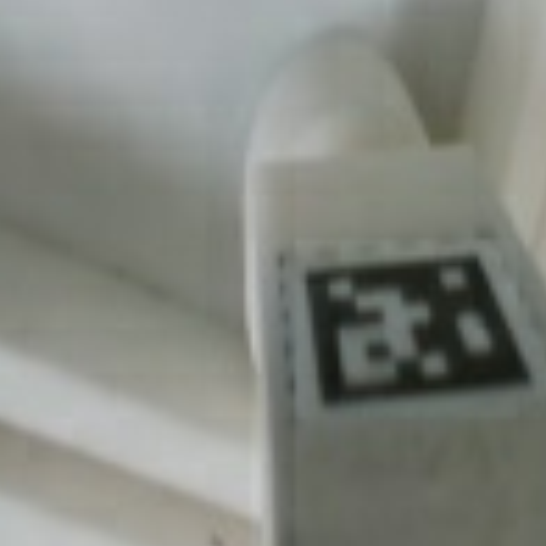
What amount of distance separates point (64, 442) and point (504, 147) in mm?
71

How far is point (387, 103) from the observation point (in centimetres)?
13.4

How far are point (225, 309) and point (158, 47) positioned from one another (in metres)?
0.029

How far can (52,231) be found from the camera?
0.507 feet

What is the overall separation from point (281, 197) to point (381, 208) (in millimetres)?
13

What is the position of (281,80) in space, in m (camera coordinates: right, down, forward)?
(0.001, -0.018, 0.147)

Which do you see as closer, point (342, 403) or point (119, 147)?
point (342, 403)

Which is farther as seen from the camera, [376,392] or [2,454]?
[2,454]

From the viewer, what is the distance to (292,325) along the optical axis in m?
0.090

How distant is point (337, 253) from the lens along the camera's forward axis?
0.100 m

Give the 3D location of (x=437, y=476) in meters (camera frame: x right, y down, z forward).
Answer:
(0.013, 0.009, 0.071)

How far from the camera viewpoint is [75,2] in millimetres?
147

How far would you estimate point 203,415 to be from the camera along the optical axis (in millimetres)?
139

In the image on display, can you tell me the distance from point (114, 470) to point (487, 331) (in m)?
0.071

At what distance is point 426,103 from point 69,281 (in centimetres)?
6.3

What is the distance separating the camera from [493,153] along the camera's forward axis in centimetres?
13.8

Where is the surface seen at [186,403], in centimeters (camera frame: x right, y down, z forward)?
(-1.3, 1.2, 13.9)

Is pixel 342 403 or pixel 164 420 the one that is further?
pixel 164 420

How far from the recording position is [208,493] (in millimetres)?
139

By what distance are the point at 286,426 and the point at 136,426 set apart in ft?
0.202

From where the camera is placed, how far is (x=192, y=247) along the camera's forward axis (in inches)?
6.18
